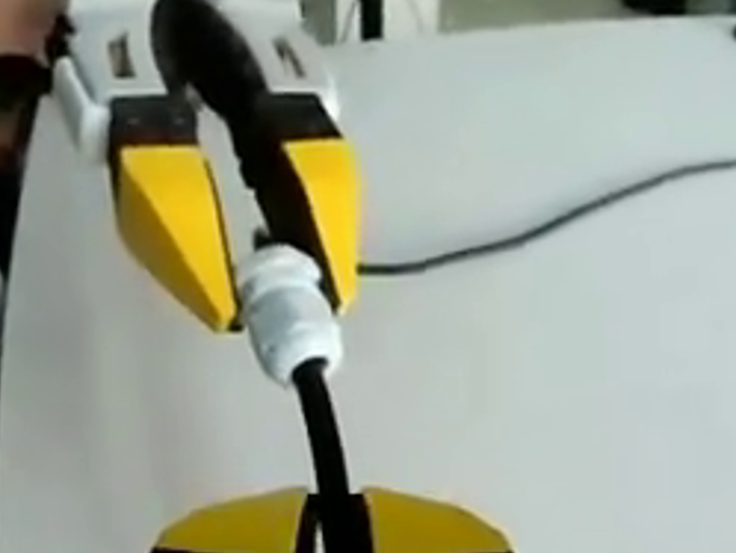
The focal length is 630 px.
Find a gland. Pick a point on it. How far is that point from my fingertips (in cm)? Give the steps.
Where the fingertips would meet: at (327, 474), depth ≈ 12.5 cm
Gland: at (279, 300), depth ≈ 14.3 cm
Forward = object depth − fingertip depth = 14.3 − 12.5 = 1.8 cm
Right of the fingertips ≈ -1.1 cm
Down from the fingertips ≈ -3.6 cm
Total distance = √(forward² + right² + down²) = √(1.8² + (-1.1)² + (-3.6)²) = 4.2 cm
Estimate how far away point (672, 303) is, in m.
0.327
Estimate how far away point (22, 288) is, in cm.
35.9
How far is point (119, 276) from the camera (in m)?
0.367
